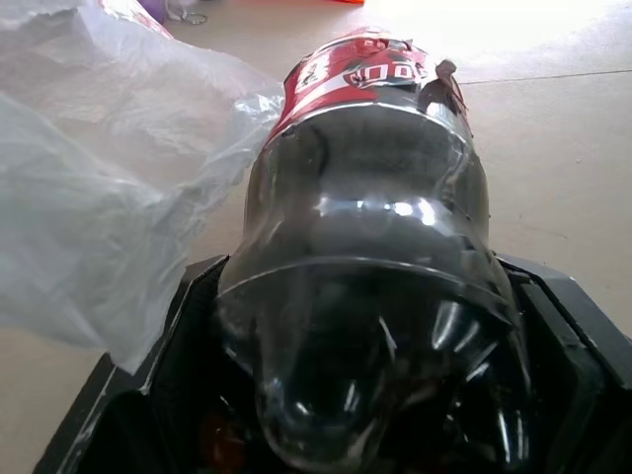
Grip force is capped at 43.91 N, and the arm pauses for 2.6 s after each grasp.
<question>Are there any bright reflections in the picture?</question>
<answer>Yes, glossy highlights on the bottle.</answer>
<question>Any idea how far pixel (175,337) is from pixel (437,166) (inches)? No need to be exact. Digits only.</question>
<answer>2</answer>
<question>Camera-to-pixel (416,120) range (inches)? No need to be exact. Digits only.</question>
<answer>3</answer>
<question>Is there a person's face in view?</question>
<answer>No, there isn't.</answer>
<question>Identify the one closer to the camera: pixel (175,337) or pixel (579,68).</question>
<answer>pixel (175,337)</answer>
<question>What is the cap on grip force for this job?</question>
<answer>The grip force is capped at 43.91 N.</answer>
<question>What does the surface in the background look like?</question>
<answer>A pale beige, floor-like surface.</answer>
